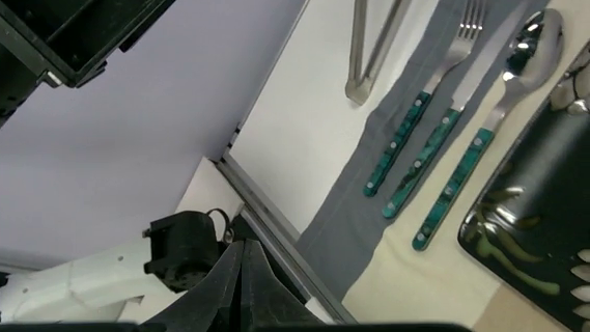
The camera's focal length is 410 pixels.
For the fork at (471, 24) to come late in a sideways sweep across the picture, which side should the sweep start on, left or right?
Left.
Suppose the photo fades out column by column, beginning on the right. Is the black floral plate at (526, 226) gone before the middle of the picture?
Yes.
Want the black floral plate at (526, 226) closer to the image centre? Push it from which side, left or right?
Right.
